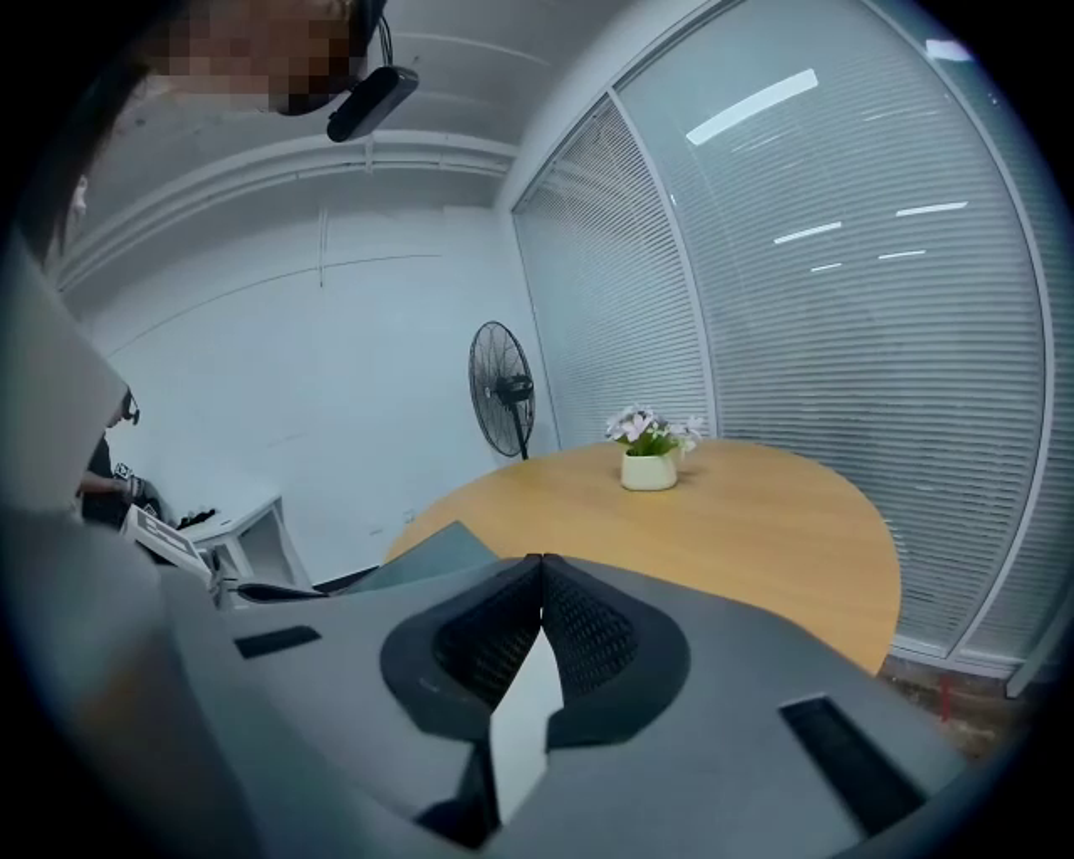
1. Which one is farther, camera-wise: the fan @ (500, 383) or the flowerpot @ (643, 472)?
the fan
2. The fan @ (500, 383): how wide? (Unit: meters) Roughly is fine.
0.36 m
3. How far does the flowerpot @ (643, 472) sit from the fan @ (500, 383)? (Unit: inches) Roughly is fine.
42 in
